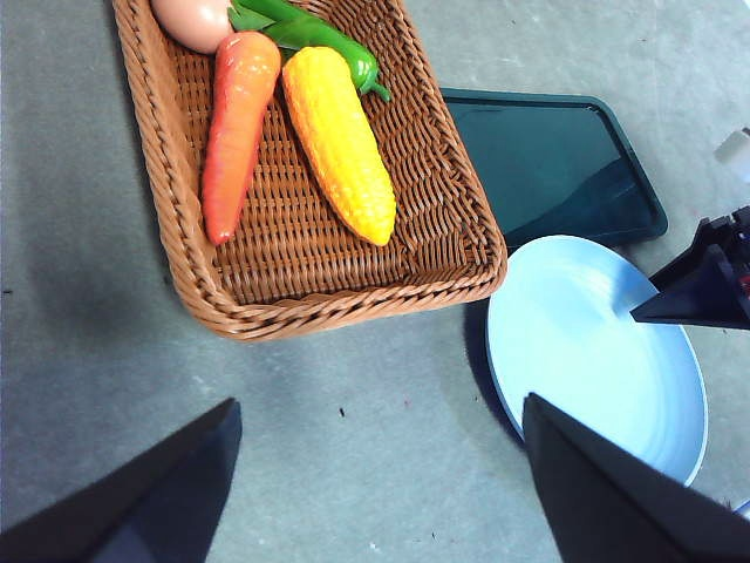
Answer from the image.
Prompt: If the orange carrot @ (x=236, y=129) swapped spots with whatever lies at the centre of the frame, would the orange carrot @ (x=236, y=129) head right or left?
Response: right

Prompt: In photo terms, if a rope tied to the basket @ (x=188, y=252) is pulled leftwards, does the basket @ (x=188, y=252) move toward the centre or away from the centre?
Response: away from the centre

Prompt: Which way should a virtual pan shift the view, right or left, so that the orange carrot @ (x=236, y=129) drifts toward the centre?
Response: left

